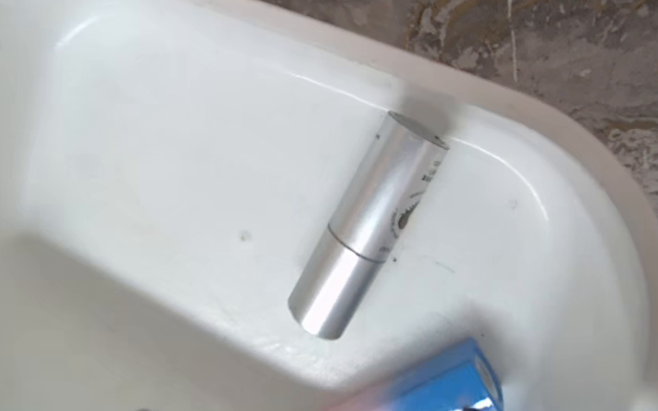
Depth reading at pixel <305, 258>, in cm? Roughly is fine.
Roughly 21 centimetres

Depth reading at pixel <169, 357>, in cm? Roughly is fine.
Roughly 24 centimetres

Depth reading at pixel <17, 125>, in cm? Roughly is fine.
Roughly 22 centimetres

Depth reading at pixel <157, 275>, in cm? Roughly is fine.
Roughly 23 centimetres

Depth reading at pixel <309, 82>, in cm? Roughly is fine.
Roughly 20 centimetres

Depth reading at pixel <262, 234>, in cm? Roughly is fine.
Roughly 21 centimetres

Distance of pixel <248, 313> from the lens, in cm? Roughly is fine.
Roughly 22 centimetres

